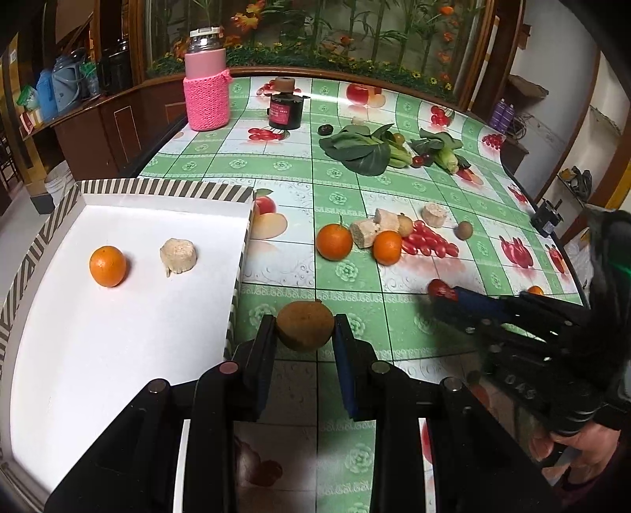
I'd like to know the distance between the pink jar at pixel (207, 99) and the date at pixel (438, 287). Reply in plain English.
I'd say 40.1 cm.

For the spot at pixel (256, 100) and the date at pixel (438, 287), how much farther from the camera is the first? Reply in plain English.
Roughly 27.5 cm.

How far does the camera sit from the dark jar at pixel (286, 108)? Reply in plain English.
It's 34.0 cm away.

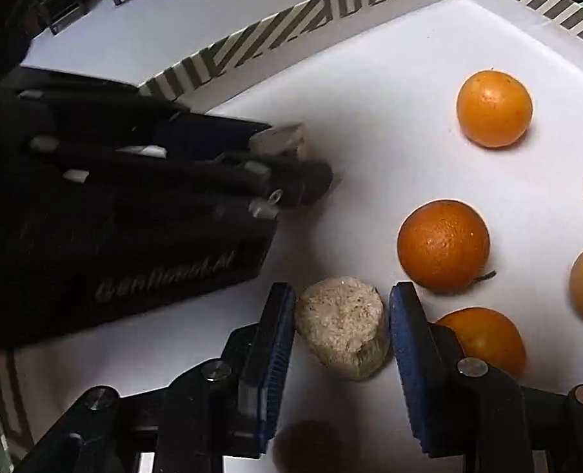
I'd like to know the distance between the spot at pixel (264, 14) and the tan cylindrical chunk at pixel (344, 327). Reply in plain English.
I'd say 217.6 cm.

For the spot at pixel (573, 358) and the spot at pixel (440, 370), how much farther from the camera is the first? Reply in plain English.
Roughly 2.8 cm.

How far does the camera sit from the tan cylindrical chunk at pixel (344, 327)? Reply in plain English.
It's 11.1 cm away.

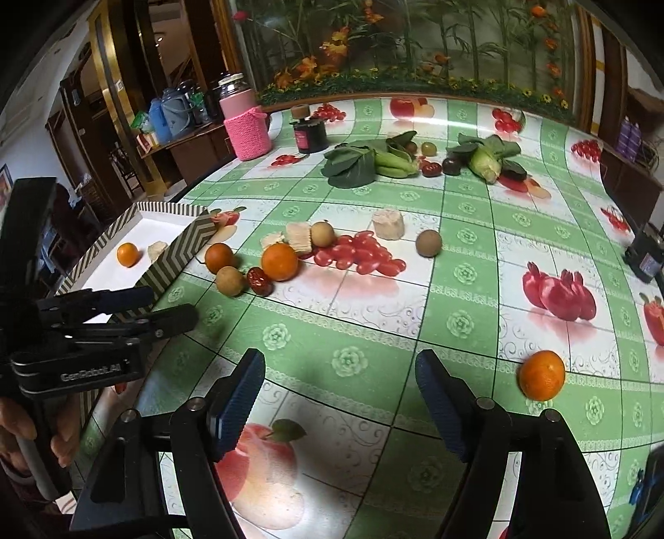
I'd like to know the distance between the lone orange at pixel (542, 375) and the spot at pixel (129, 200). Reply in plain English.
I'd say 426.1 cm.

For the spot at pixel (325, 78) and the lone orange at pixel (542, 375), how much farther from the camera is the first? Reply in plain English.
Roughly 84.1 cm.

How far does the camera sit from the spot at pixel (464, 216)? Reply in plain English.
It's 23.8 cm away.

